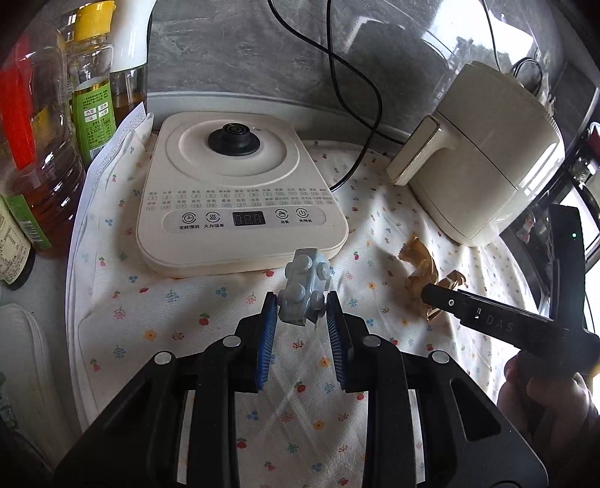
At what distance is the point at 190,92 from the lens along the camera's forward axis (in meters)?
0.23

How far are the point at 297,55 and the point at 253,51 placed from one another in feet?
0.19

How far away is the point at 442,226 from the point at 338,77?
26.4 centimetres

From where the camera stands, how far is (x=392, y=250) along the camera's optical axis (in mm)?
240

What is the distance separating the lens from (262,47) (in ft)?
0.70

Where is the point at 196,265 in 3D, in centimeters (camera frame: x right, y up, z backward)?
(-6.5, -1.6, -13.5)

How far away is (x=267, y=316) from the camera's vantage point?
0.10 meters

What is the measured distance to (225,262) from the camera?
14.4 cm

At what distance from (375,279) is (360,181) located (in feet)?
0.50

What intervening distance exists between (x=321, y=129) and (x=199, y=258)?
0.943ft

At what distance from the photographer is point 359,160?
0.884 ft

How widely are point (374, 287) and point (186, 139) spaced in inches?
9.32

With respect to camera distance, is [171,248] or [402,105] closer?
[171,248]

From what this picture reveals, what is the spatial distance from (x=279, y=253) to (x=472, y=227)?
281 millimetres

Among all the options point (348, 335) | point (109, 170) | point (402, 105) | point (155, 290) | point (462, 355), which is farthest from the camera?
point (402, 105)

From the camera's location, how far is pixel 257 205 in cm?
18.1

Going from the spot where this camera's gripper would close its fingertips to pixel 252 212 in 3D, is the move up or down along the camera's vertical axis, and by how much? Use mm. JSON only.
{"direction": "up", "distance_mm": 56}

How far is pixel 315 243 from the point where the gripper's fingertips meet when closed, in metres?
0.06

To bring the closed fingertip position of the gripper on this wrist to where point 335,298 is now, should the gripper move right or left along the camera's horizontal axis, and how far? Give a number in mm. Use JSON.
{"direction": "right", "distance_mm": 18}

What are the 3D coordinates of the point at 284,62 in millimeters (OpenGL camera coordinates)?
(-20, 236, -239)

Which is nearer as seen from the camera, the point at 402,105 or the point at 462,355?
the point at 462,355

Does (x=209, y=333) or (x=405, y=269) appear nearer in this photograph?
(x=209, y=333)

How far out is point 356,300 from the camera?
7.27 inches

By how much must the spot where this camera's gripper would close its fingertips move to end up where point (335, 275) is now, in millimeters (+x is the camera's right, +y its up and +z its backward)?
(29, 6, -54)

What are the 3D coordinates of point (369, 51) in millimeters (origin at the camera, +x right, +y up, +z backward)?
(104, 280, -244)

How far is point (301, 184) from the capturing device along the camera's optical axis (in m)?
0.21

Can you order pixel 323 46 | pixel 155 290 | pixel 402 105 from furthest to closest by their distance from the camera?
pixel 402 105, pixel 323 46, pixel 155 290
